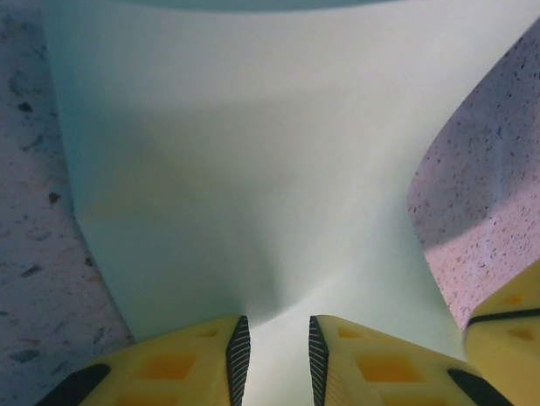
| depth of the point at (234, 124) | 7.6 cm |
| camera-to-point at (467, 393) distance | 5.4 cm |
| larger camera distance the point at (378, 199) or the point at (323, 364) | The point at (378, 199) |
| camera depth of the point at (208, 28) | 6.7 cm |
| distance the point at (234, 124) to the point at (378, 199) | 5.7 cm |
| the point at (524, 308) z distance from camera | 9.6 cm |
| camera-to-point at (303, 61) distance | 8.1 cm |
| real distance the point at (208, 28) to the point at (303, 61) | 2.5 cm |
